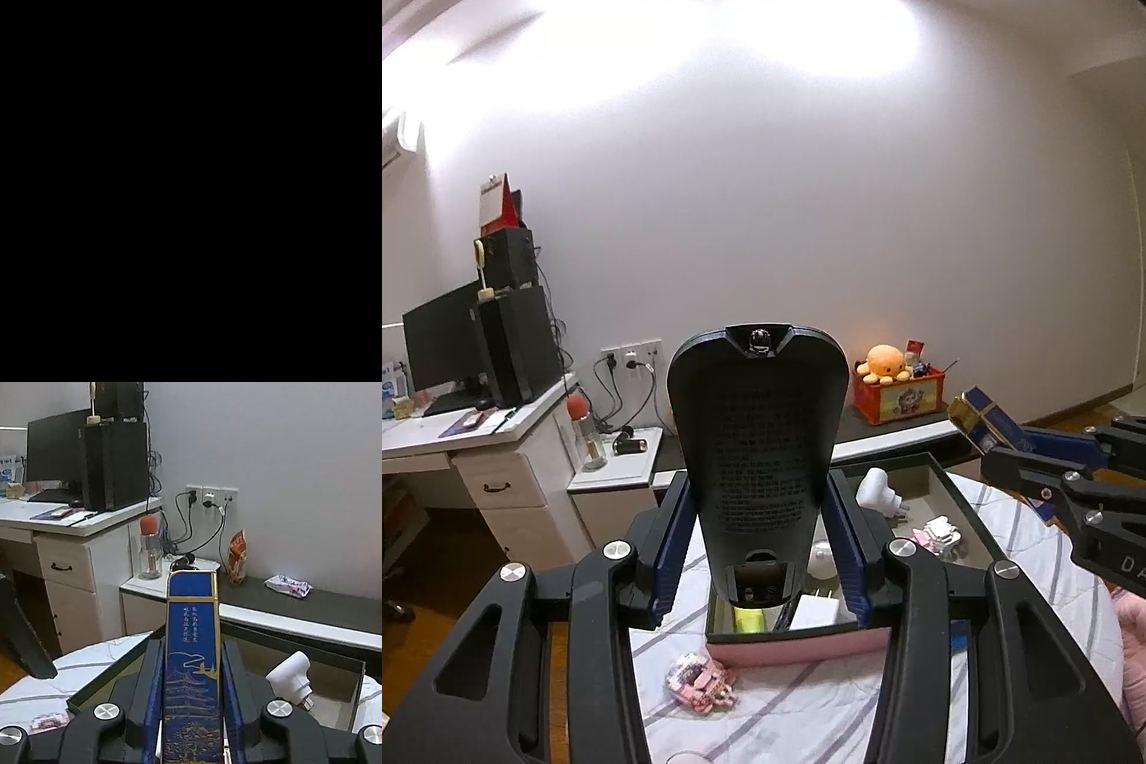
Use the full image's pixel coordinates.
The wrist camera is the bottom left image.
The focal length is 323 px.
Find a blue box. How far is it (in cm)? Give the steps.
Location: (192, 671)
Opposite edges: (165, 671), (219, 671)
Span in the image = 219 − 165 = 54 px
Real span ≈ 1.7 cm
Distance = focal length × real span / span in the image = 323 × 1.7 / 54 = 10.2 cm
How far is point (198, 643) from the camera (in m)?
0.11
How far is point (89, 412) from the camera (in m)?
1.32
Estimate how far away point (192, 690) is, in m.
0.10
